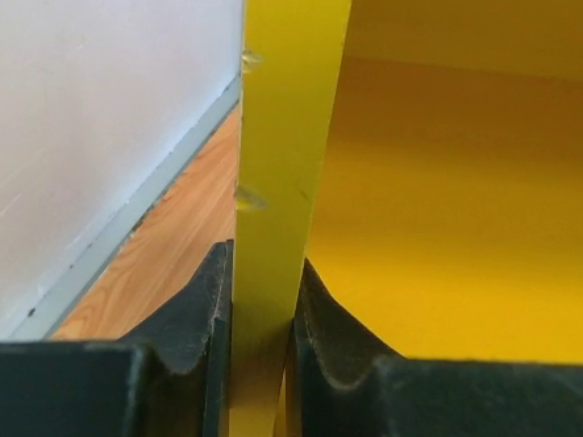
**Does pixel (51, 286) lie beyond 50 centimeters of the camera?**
nope

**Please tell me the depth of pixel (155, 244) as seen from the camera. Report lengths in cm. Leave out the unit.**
43.0

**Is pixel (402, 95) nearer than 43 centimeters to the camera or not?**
yep

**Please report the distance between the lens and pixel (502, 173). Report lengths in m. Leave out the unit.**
0.214

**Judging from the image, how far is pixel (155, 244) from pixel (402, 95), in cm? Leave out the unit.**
26.6

